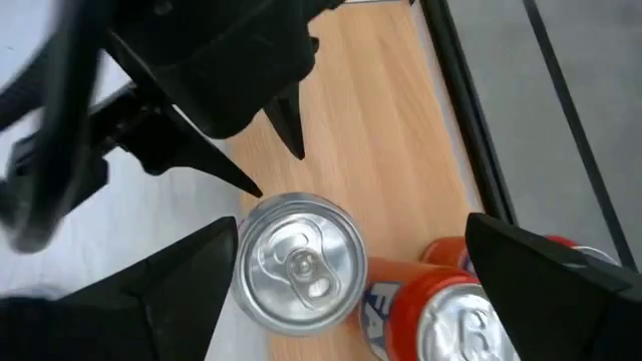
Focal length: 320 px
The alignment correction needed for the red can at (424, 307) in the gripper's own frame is 39 millimetres right and 56 millimetres down.
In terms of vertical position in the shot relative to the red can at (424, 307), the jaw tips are further up.
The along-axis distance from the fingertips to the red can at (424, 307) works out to 27 millimetres.
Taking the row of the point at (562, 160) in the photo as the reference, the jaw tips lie below it.
